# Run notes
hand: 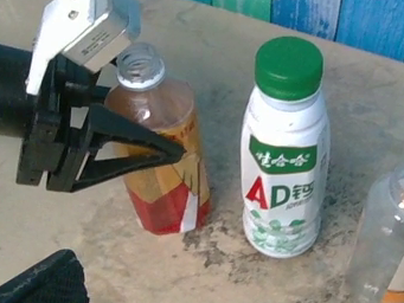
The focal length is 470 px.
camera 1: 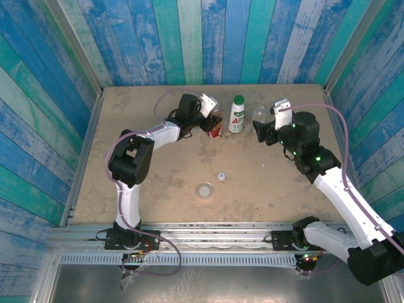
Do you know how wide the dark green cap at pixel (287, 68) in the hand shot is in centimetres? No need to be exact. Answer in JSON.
{"result_cm": 4}
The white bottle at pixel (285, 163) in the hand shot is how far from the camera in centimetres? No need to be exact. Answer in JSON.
{"result_cm": 30}
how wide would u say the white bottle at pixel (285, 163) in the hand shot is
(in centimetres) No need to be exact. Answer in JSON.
{"result_cm": 6}
